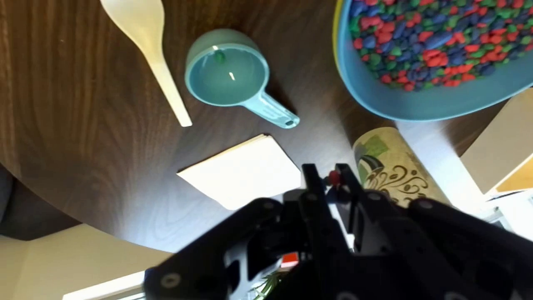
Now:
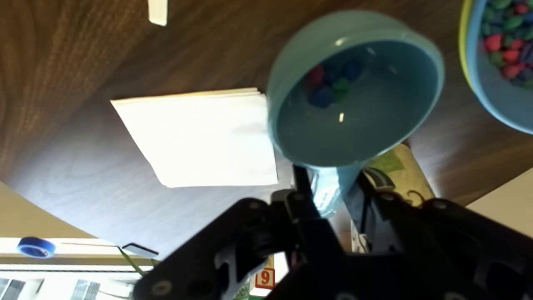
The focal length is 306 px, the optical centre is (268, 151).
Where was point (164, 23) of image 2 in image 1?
[190, 124]
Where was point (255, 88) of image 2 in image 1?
[261, 134]
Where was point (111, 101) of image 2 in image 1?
[177, 173]
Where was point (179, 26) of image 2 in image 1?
[200, 121]
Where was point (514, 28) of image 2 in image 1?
[396, 65]
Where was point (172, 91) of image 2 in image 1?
[211, 154]
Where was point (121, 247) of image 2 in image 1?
hidden
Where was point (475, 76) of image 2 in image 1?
[376, 110]
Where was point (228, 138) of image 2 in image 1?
[260, 167]
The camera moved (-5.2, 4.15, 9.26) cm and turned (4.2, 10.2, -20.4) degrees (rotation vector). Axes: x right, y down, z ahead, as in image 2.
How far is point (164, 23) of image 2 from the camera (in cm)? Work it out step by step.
Match in image 1: (190, 124)
Lens distortion: small
Without the rotation = (190, 124) rotated by (-4.2, -10.2, 20.4) degrees = (142, 108)
Parallax in y = 108 - 23 = 85 px
Pixels from centre = 108 - 151 = -43 px
Depth = (focal length * move down - pixels from centre * move ahead) / parallax = (306 * 4.15 - (-43) * 9.26) / 85 = (1269.9 - (-398.18)) / 85 = 1668.08 / 85 = 19.6 cm
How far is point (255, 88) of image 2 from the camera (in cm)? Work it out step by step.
Match in image 1: (261, 134)
Lens distortion: small
Without the rotation = (261, 134) rotated by (-4.2, -10.2, 20.4) degrees = (209, 145)
Parallax in y = 145 - 88 = 57 px
Pixels from centre = 145 - 151 = -6 px
Depth = (focal length * move down - pixels from centre * move ahead) / parallax = (306 * 4.15 - (-6) * 9.26) / 57 = (1269.9 - (-55.56)) / 57 = 1325.46 / 57 = 23.3 cm
